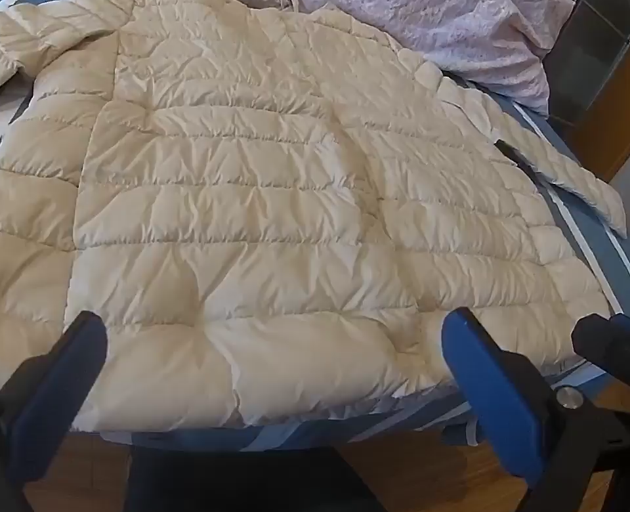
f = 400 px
camera to the point at (592, 167) longer than camera to the point at (280, 235)? Yes.
camera to the point at (479, 120) longer than camera to the cream jacket at (252, 195)? Yes.
camera to the point at (349, 215) longer than camera to the point at (115, 331)? Yes.
camera to the point at (222, 417) longer than camera to the point at (595, 192)? No.
How far from the point at (479, 120) is the cream jacket at (252, 195)? Give it in cm. 36.2 centimetres.
